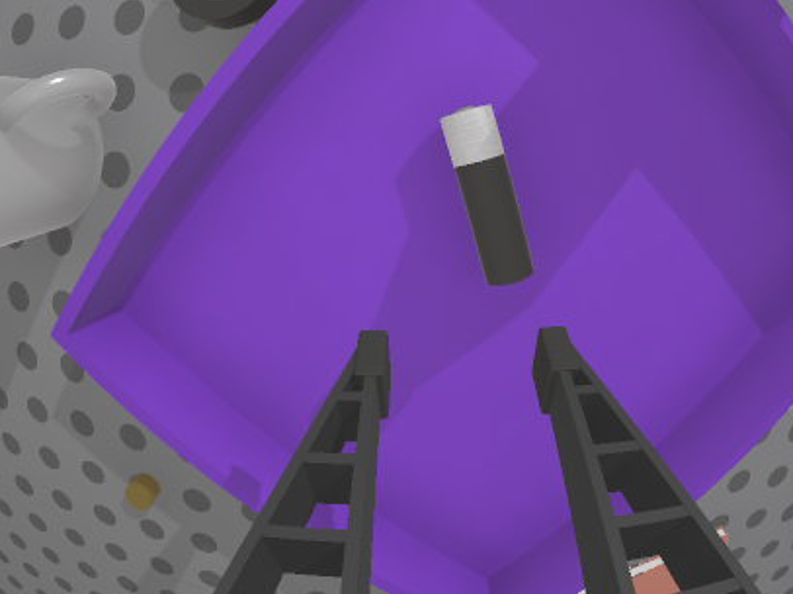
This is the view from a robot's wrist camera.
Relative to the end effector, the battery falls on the right.
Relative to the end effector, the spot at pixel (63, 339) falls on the left.
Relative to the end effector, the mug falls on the left.
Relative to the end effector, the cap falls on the left.
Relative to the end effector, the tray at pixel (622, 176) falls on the right.
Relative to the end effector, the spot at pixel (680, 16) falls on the right.
